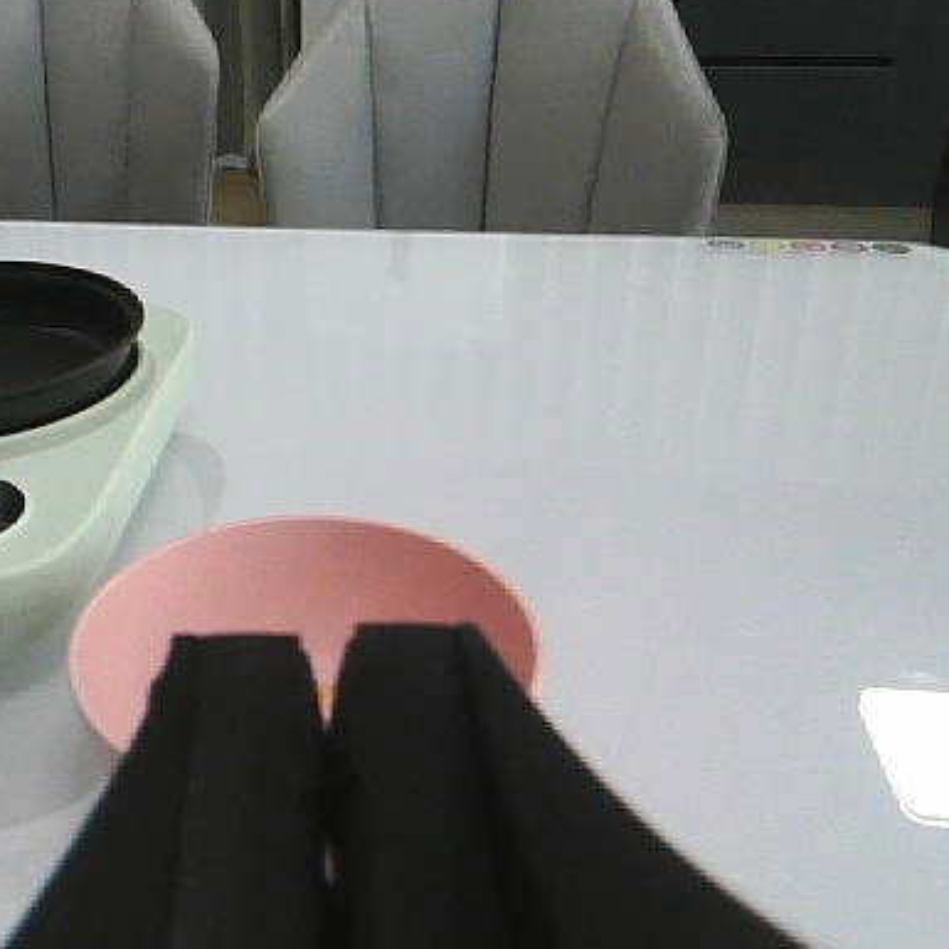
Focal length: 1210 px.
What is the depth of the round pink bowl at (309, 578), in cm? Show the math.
True span ≈ 13.0 cm
Edges: (69, 653), (508, 585)
Apparent span = sqrt((508 - 69)^2 + (653 - 585)^2) = 444 px
Distance = focal length * true span / apparent span = 1210 * 13.0 / 444 = 35.4 cm
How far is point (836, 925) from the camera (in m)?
0.319
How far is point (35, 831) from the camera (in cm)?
35.4
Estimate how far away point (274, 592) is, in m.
0.390
